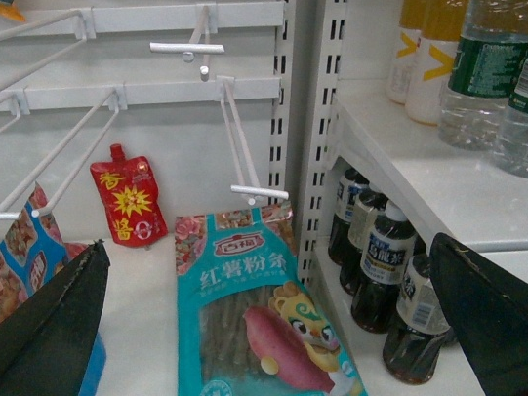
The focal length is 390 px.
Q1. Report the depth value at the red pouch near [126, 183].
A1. Around 24.2 inches.

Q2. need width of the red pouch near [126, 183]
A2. Around 3.5 inches.

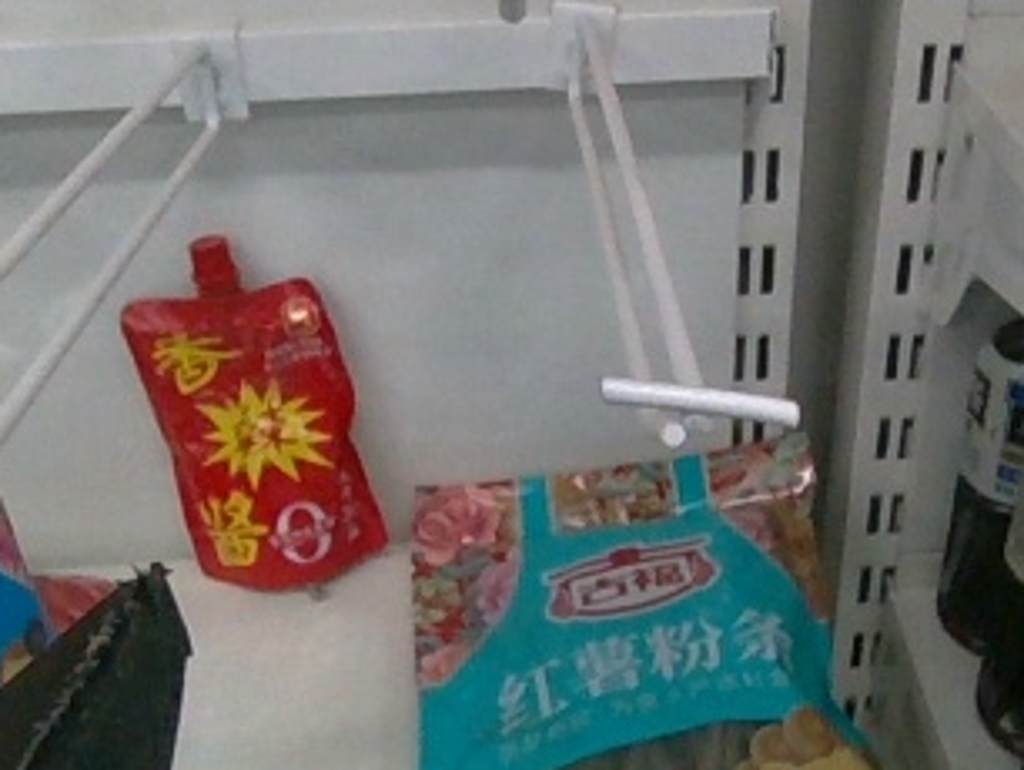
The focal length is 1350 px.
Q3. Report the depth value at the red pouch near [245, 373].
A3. Around 24.2 inches.

